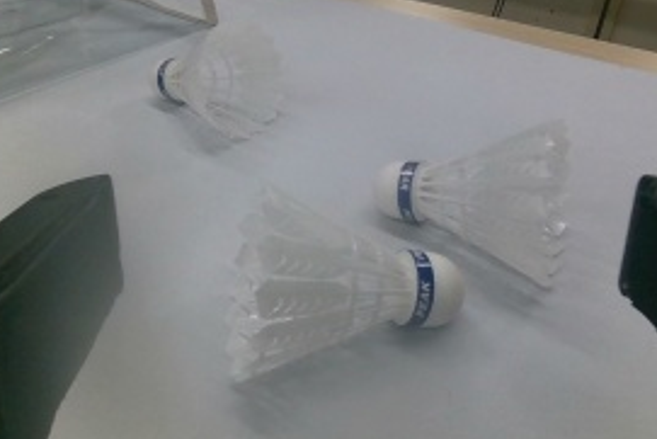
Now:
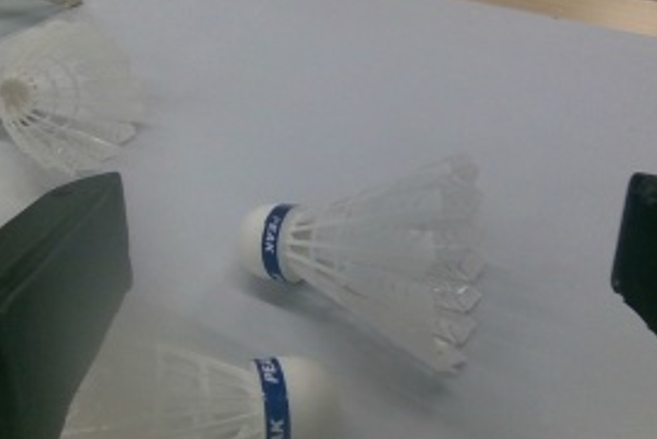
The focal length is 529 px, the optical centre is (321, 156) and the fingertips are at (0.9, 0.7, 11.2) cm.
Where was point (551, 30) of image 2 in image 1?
[618, 75]
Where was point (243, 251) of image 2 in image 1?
[379, 193]
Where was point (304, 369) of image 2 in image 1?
[444, 262]
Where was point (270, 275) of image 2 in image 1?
[401, 212]
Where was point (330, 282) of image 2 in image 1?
[451, 218]
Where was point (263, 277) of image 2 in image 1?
[393, 216]
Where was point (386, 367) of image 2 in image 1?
[492, 285]
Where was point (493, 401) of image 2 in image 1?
[577, 314]
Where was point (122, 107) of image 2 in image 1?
[267, 96]
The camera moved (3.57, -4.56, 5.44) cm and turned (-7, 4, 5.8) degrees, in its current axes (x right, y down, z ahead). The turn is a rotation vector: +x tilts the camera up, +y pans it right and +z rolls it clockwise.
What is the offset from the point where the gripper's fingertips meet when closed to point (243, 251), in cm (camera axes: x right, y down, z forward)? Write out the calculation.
Match in image 1: (379, 193)
Lens distortion: small
With the camera's turn undone = (379, 193) rotated by (7, -4, -5.8) degrees = (342, 124)
Parallax in y = 124 - 251 = -127 px
Pixels from centre = 124 - 156 = -32 px
Depth = (focal length · move down - pixels from centre · move ahead) / parallax = (529 · (-4.56) - (-32) · 5.44) / (-127) = (-2412.24 - (-174.08)) / (-127) = -2238.16 / (-127) = 17.6 cm
Right of the camera = (x - centre x) · depth / focal length = (243 - 321) · 17.6 / 529 = -2.6 cm
Down from the camera = (y - centre y) · depth / focal length = (251 - 156) · 17.6 / 529 = 3.2 cm
Offset = (right, down, depth) - fingertips = (-2.6, 3.2, 17.6) - (0.9, 0.7, 11.2) = (-3.5, 2.5, 6.4) cm
If I closed now, would that point be between the fingertips? no
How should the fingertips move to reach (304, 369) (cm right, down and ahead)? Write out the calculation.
Match in image 1: (444, 262)
Lens distortion: small
With the camera's turn undone = (444, 262) rotated by (7, -4, -5.8) degrees = (411, 184)
Parallax in y = 184 - 369 = -185 px
Pixels from centre = 184 - 156 = 28 px
Depth = (focal length · move down - pixels from centre · move ahead) / parallax = (529 · (-4.56) - 28 · 5.44) / (-185) = (-2412.24 - 152.32) / (-185) = -2564.56 / (-185) = 13.9 cm
Right of the camera = (x - centre x) · depth / focal length = (304 - 321) · 13.9 / 529 = -0.4 cm
Down from the camera = (y - centre y) · depth / focal length = (369 - 156) · 13.9 / 529 = 5.6 cm
Offset = (right, down, depth) - fingertips = (-0.4, 5.6, 13.9) - (0.9, 0.7, 11.2) = (-1.3, 4.9, 2.7) cm
If I closed now, would that point be between the fingertips? no
